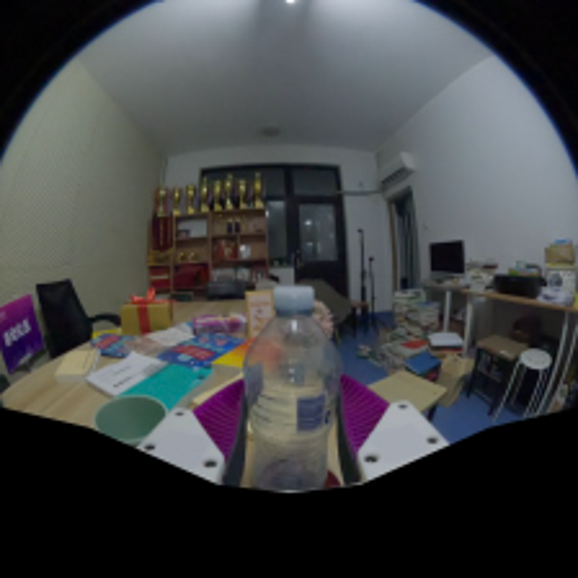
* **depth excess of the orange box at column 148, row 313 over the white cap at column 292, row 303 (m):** 0.6
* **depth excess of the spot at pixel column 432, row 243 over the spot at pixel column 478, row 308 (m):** 0.7
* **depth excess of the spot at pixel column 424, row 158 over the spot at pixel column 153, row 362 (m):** 1.8
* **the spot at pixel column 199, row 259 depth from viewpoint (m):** 3.2
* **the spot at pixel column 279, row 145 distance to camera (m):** 3.4
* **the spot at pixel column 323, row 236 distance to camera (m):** 3.7
